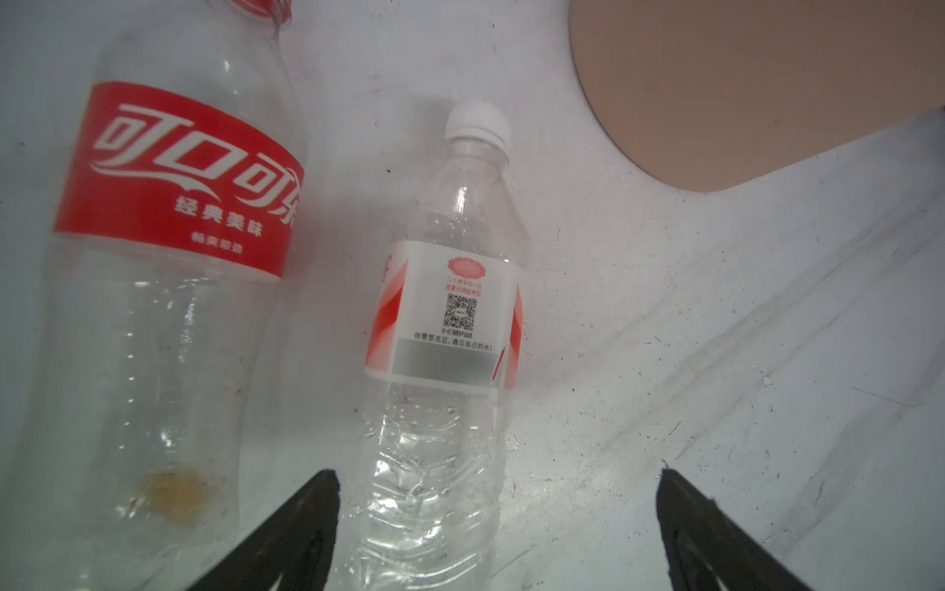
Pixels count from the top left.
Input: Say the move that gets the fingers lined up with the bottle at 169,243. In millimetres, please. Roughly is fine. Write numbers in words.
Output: Ninety-six millimetres to the left, then fifty-six millimetres up
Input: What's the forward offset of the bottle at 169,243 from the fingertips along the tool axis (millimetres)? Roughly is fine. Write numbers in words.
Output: Thirty-five millimetres
